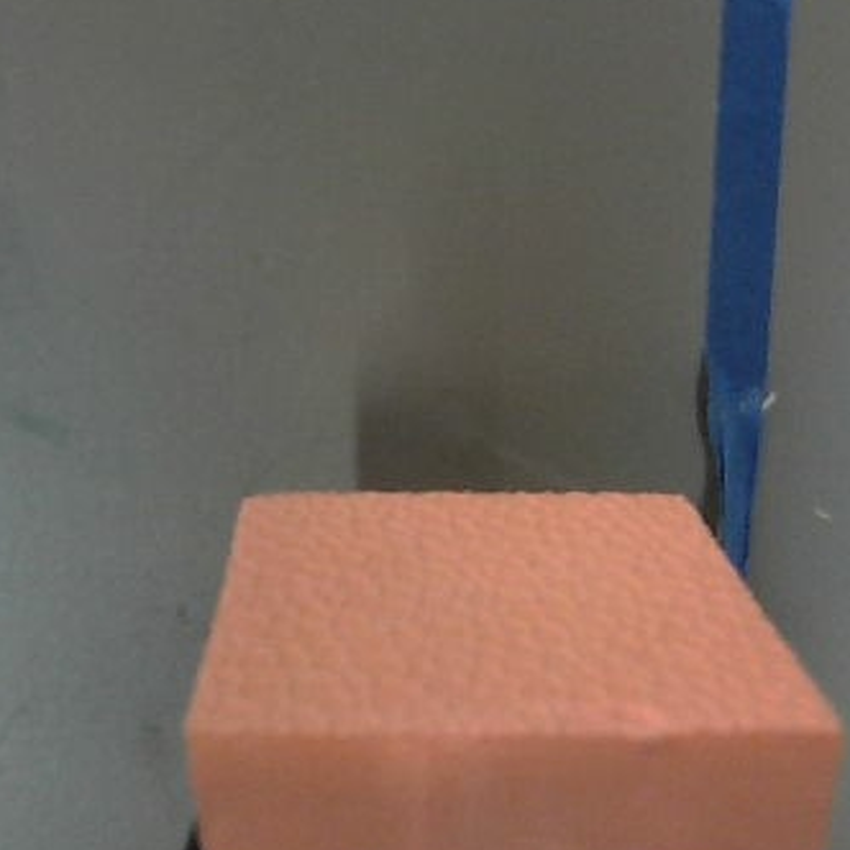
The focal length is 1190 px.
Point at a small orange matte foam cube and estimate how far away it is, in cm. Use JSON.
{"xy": [515, 756], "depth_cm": 11.2}
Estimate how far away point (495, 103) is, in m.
0.171
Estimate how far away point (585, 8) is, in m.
0.168
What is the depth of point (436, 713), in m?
0.114
